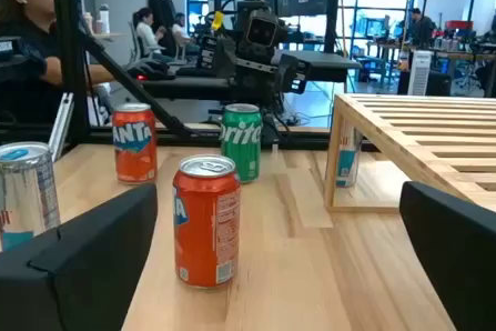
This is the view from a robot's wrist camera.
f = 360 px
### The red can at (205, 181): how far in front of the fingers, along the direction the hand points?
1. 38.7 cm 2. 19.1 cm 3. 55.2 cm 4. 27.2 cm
2.

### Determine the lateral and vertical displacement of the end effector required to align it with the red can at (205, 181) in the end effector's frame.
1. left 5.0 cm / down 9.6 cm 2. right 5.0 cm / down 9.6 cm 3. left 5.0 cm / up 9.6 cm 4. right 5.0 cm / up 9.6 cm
1.

